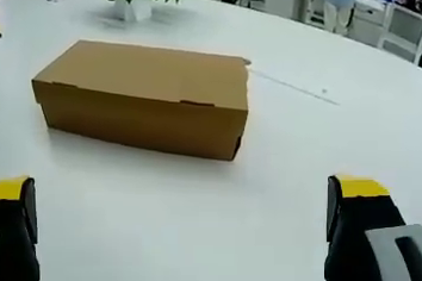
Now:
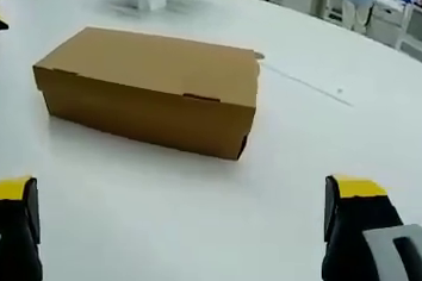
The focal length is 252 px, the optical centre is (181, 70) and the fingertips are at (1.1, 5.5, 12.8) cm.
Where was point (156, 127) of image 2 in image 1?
[153, 134]
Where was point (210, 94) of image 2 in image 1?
[204, 100]
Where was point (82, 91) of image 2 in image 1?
[80, 102]
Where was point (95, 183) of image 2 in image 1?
[97, 189]
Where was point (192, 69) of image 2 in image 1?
[184, 77]
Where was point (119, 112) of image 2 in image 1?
[117, 121]
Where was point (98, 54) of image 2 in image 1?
[93, 66]
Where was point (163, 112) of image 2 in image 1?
[159, 119]
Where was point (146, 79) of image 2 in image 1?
[141, 88]
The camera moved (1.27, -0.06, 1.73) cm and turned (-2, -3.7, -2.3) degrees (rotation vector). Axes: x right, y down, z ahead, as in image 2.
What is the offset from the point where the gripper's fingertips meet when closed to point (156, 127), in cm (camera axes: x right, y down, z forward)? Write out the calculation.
In image 1: (153, 134)
Lens distortion: small
Without the rotation = (153, 134) rotated by (2, 3.7, 2.3) degrees = (167, 124)
Shift in x = 167 - 156 = 11 px
Pixels from centre = 167 - 181 = -14 px
Depth = (focal length * move right - pixels from centre * move ahead) / shift = (252 * 1.27 - (-14) * 1.73) / 11 = (320.04 - (-24.22)) / 11 = 344.26 / 11 = 31.3 cm
Right of the camera ≈ -3.1 cm
Down from the camera ≈ 7.3 cm
From the fingertips = (right, down, depth) - fingertips = (-3.1, 7.3, 31.3) - (1.1, 5.5, 12.8) = (-4.2, 1.8, 18.5) cm
Is that point where the fingertips would close? no
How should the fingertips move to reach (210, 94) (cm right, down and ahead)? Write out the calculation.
In image 1: (204, 100)
Lens distortion: small
Without the rotation = (204, 100) rotated by (2, 3.7, 2.3) degrees = (219, 93)
Shift in x = 219 - 210 = 9 px, too small to triangulate
Estimated depth ≈ 27.6 cm
Right of the camera = (x - centre x) * depth / focal length = (210 - 181) * 27.6 / 252 = 3.2 cm
Down from the camera = (y - centre y) * depth / focal length = (94 - 70) * 27.6 / 252 = 2.6 cm
From the fingertips = (right, down, depth) - fingertips = (3.2, 2.6, 27.6) - (1.1, 5.5, 12.8) = (2.1, -2.9, 14.8) cm
Is that point where the fingertips would close? no
